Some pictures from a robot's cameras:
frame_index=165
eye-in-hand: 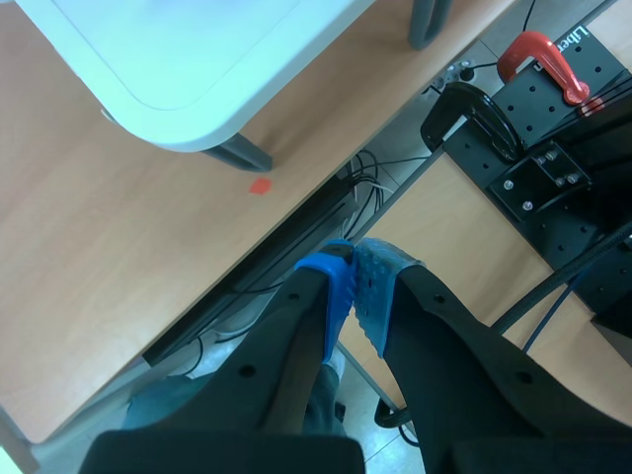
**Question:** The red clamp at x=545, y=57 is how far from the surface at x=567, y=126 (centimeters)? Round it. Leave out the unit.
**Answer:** 11

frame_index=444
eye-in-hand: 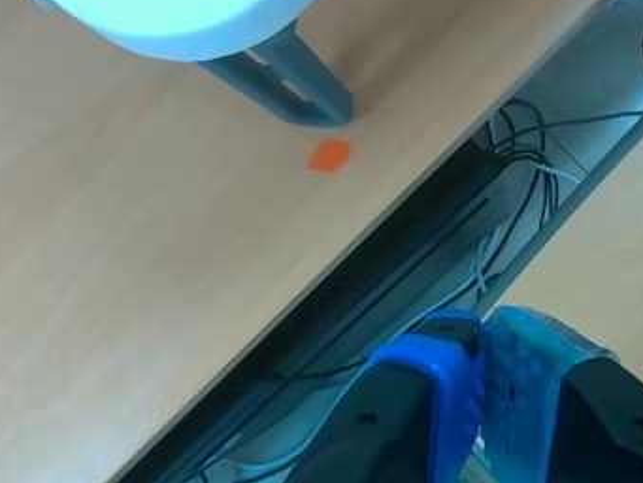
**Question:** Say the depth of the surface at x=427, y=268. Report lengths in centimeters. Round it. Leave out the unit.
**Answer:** 79

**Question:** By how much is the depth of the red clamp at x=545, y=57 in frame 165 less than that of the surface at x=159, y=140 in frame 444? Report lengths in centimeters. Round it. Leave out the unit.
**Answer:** 9

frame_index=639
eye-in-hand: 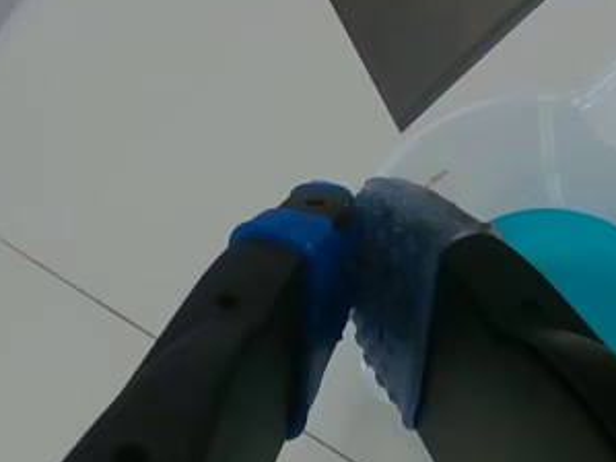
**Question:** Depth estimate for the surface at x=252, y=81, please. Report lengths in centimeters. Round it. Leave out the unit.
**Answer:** 38

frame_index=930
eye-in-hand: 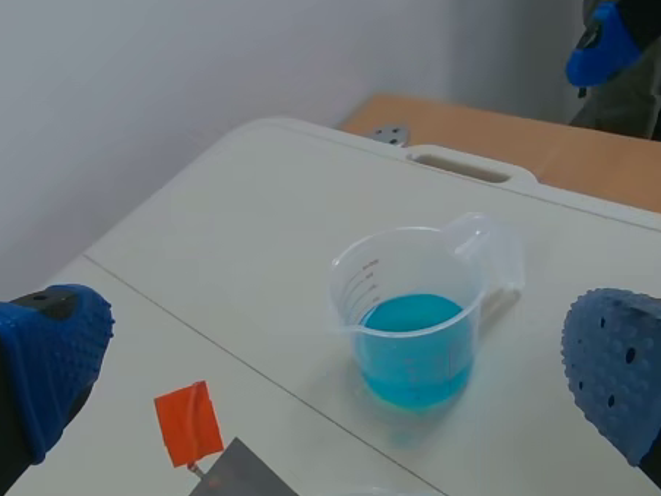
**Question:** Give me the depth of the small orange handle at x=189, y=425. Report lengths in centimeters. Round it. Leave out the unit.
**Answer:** 20

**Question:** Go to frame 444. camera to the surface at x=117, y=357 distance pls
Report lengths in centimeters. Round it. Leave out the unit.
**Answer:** 50

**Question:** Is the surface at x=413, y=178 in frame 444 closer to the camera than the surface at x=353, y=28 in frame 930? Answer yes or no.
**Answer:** Yes.

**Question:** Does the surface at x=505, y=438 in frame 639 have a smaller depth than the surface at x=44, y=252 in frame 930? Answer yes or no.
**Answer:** Yes.

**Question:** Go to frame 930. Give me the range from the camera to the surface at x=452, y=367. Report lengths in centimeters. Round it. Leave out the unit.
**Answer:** 35

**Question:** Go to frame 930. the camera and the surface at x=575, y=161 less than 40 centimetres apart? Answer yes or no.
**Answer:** No.

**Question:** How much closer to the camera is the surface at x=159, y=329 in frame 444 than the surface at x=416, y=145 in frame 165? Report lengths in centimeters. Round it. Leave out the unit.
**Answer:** 55

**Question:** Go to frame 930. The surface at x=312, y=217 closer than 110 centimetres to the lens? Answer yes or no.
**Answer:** Yes.

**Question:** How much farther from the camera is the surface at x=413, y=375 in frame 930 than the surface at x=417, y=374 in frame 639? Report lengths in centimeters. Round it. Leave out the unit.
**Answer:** 23

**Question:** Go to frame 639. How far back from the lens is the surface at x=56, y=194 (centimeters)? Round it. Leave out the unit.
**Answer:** 40

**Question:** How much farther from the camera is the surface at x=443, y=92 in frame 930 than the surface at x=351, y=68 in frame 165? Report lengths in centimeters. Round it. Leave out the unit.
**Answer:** 82

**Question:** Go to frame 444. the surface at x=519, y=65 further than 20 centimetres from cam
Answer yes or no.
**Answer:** Yes.

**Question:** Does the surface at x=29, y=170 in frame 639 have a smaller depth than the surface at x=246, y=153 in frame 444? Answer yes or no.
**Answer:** Yes.

